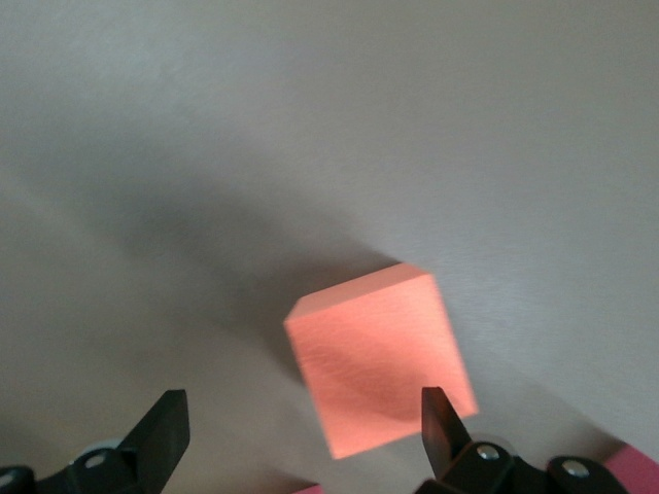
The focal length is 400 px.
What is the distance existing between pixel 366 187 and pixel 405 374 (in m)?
0.102

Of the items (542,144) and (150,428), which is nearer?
(150,428)

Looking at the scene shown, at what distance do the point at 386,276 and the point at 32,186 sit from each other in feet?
0.634

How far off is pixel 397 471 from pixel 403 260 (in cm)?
11.6

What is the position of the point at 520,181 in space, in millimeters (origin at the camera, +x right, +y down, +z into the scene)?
(101, -36, 212)

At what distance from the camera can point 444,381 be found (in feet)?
0.485

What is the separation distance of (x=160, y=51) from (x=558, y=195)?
0.225m

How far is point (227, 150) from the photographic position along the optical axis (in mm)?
211

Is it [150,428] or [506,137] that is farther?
[506,137]

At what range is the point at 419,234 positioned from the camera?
0.212m

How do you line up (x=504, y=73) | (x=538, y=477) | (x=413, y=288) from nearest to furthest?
(x=538, y=477)
(x=413, y=288)
(x=504, y=73)

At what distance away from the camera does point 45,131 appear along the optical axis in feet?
0.690

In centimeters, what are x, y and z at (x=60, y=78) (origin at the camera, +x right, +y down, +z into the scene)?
(-14.4, -9.0, 21.0)

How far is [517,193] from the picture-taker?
0.695 feet

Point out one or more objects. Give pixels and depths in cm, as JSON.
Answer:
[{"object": "orange block", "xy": [378, 355], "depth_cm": 14.8}]

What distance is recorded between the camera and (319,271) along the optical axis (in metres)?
0.213

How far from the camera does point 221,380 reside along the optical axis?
0.215 meters

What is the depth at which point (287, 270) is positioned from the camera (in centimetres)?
21.3
